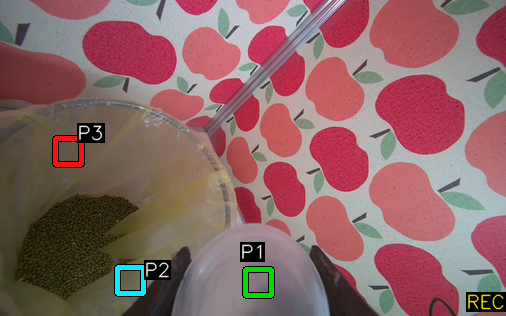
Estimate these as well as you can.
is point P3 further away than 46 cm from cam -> no
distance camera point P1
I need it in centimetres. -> 8 cm
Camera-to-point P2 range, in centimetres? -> 23 cm
